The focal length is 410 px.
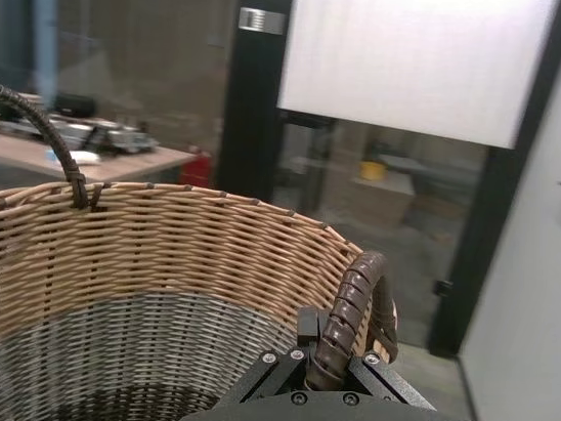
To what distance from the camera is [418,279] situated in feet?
6.03

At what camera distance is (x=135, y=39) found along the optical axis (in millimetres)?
2103

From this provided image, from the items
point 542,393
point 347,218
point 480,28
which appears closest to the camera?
point 542,393

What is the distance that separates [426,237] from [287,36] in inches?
41.92

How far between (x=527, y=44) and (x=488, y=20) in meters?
0.16

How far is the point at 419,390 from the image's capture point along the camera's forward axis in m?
1.71

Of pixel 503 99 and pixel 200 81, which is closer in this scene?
pixel 503 99

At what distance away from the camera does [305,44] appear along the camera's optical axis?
1.75 metres

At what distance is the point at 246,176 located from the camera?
6.368ft

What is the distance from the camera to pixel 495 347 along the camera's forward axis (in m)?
1.51

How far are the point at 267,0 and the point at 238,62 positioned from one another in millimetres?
288

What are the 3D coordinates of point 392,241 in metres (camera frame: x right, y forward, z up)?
(0.516, 1.848, -0.141)

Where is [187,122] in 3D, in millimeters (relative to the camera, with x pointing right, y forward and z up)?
(-474, 2082, 452)

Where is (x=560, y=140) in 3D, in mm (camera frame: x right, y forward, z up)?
(955, 1341, 237)

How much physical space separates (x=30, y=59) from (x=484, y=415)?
9.698 ft

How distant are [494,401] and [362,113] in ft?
4.00

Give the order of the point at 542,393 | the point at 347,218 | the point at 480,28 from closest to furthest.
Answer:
the point at 542,393
the point at 480,28
the point at 347,218

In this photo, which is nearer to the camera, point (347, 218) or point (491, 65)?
point (491, 65)

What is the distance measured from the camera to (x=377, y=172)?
180.5 centimetres

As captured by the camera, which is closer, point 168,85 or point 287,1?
point 287,1

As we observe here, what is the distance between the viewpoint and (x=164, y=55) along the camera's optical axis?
81.13 inches

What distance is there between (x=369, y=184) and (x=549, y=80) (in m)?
0.79

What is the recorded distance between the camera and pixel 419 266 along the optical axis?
1822 millimetres
